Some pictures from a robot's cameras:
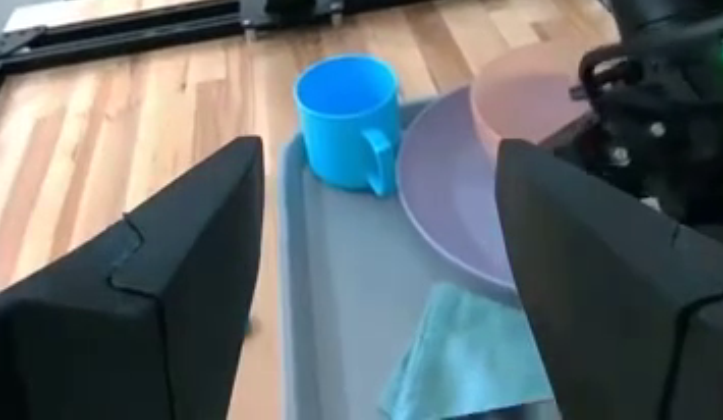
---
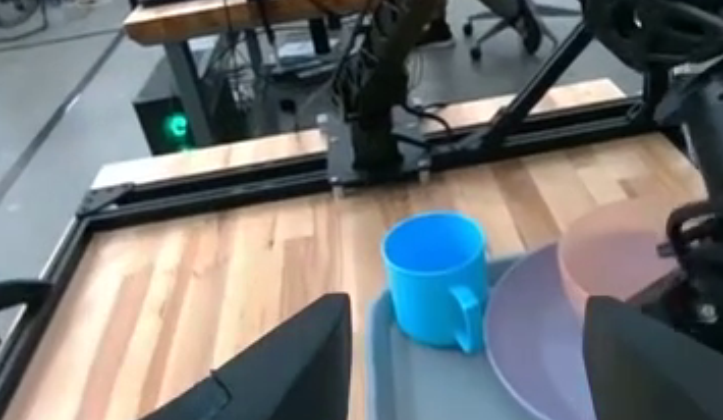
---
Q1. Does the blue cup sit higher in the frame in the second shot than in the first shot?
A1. no

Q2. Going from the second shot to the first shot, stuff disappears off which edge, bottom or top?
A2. top

